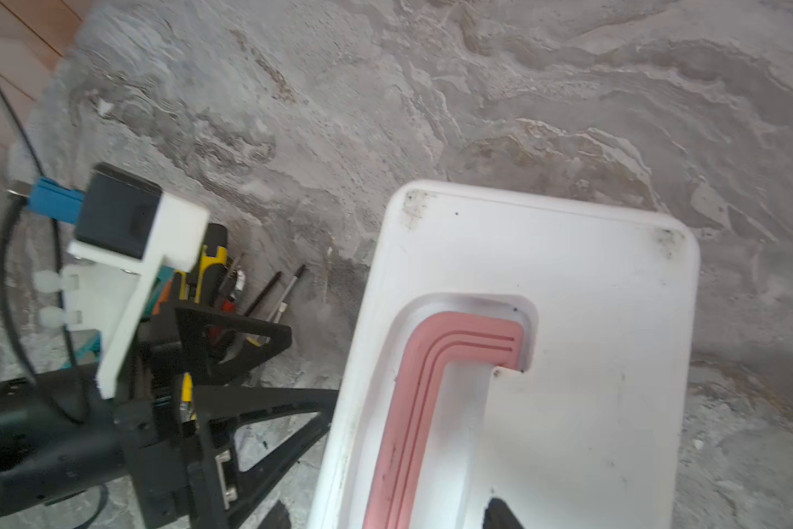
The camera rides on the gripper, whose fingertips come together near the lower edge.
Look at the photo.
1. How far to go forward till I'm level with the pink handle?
77 millimeters
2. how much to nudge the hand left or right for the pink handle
33 millimeters to the right
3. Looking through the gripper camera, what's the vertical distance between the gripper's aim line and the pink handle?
7 millimeters up
